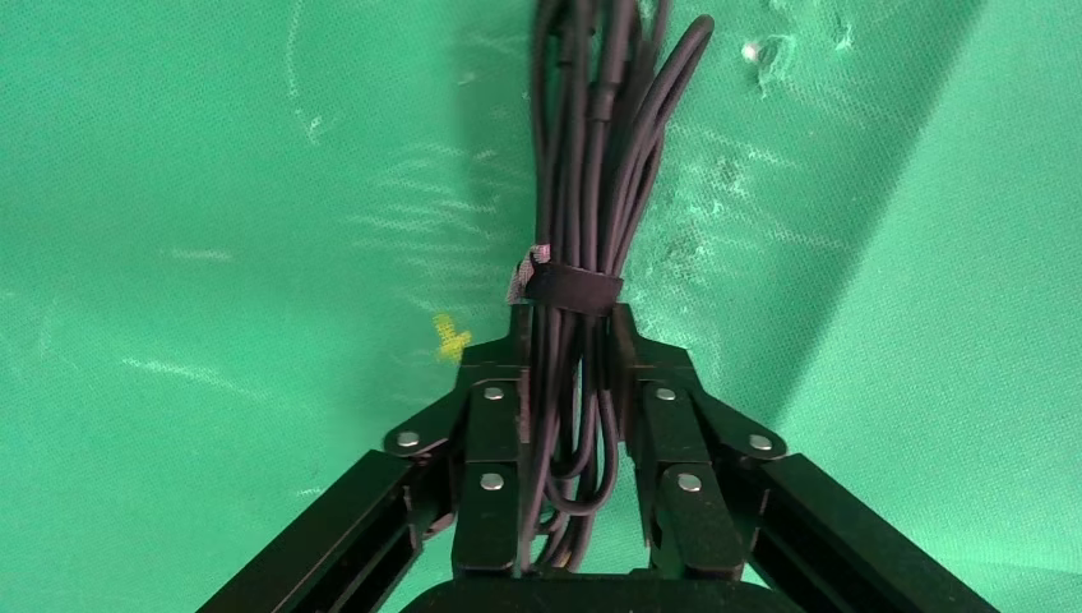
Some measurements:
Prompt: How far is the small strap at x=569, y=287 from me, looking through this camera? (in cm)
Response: I'd estimate 14.1 centimetres.

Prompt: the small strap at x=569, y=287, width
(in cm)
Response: roughly 1.1 centimetres

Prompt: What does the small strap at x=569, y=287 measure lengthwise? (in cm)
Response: About 2.4 centimetres.

